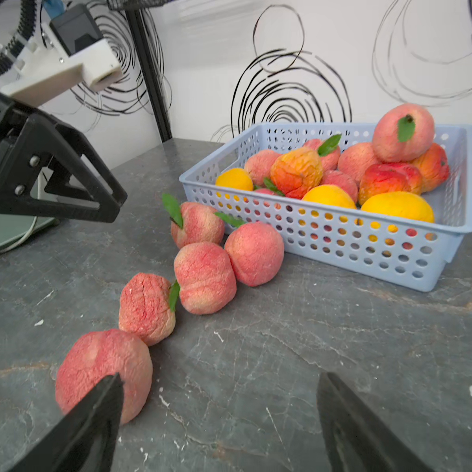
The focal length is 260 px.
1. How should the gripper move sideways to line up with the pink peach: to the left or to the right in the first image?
right
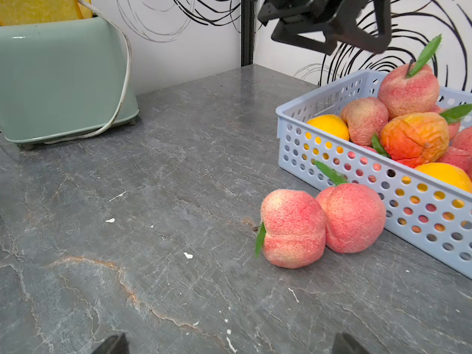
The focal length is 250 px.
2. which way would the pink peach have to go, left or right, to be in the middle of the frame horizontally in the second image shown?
left
